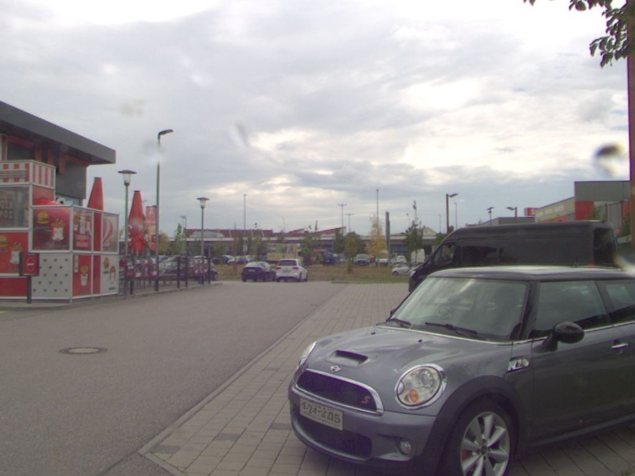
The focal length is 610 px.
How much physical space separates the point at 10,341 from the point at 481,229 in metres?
73.7

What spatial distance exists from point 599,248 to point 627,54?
1537 cm

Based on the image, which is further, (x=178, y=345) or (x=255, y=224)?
(x=255, y=224)

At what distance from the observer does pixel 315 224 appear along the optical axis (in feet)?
169

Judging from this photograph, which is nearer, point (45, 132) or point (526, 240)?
point (526, 240)

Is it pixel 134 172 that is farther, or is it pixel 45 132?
pixel 45 132

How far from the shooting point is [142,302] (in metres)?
18.1

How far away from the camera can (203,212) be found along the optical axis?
29.5 meters

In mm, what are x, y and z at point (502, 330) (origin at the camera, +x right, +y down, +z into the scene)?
(1717, 824, 5820)

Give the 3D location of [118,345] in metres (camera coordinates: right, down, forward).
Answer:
(-3.27, 1.69, 9.81)

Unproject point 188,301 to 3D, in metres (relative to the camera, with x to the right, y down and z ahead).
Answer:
(-4.11, 1.95, 19.14)

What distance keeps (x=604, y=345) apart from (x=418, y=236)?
152 ft

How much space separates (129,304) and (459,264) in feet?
35.3

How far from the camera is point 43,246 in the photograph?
54.6 ft

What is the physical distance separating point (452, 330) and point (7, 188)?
52.2ft

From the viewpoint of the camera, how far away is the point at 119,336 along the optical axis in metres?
10.8

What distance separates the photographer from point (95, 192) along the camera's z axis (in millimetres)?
23039

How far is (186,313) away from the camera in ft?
50.7

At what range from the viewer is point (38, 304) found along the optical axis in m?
15.1

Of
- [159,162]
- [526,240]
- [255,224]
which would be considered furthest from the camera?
[255,224]

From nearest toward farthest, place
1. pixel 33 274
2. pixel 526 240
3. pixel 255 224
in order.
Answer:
pixel 33 274 < pixel 526 240 < pixel 255 224

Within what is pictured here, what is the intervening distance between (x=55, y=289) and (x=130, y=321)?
400 centimetres

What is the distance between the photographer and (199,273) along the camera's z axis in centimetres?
2753
